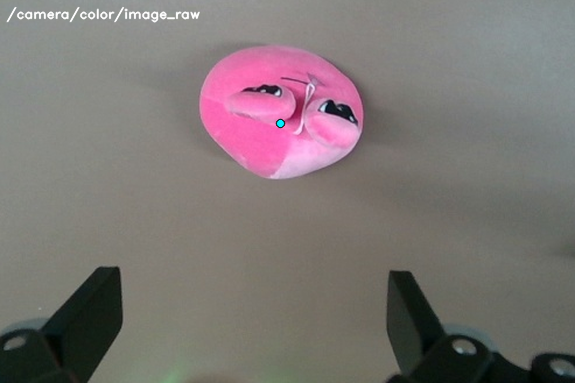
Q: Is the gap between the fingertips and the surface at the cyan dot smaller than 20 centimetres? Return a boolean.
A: false
